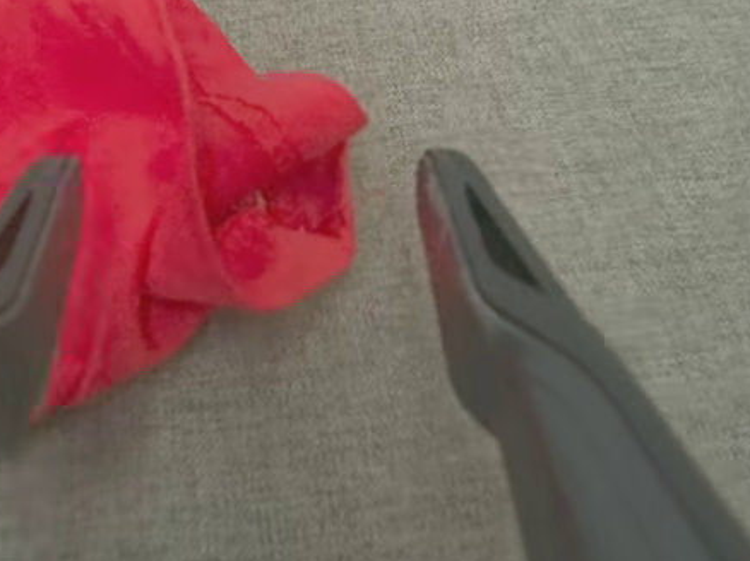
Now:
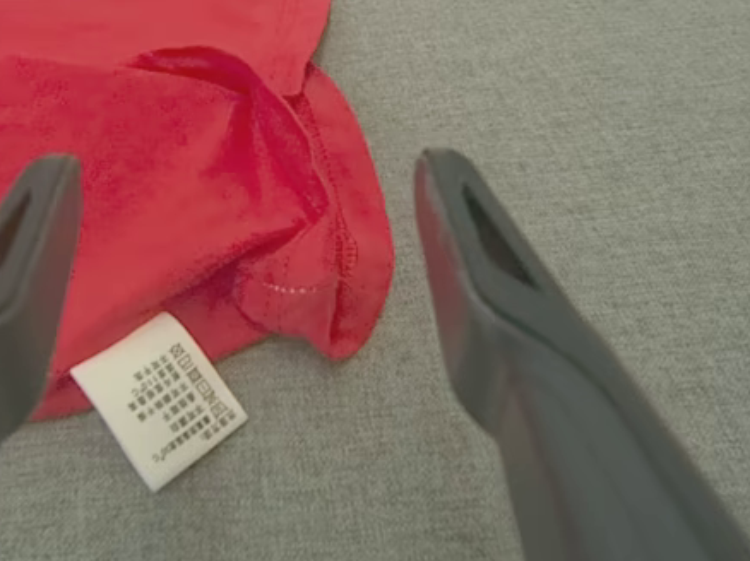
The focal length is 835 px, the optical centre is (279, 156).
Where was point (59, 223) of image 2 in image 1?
on the gripper
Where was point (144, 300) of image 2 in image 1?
out of view
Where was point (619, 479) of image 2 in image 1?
on the gripper
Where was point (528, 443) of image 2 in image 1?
on the gripper
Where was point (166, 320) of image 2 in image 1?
out of view
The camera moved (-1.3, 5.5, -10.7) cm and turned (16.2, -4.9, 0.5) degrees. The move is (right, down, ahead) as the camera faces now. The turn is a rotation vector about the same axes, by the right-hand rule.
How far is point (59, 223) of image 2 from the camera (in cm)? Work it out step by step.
Same point in image 1: it moves with the camera, so can't triangulate
Estimated depth ≈ 10.1 cm
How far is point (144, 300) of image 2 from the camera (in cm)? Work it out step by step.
Same point in image 1: out of view, so can't triangulate
Estimated depth ≈ 19.6 cm
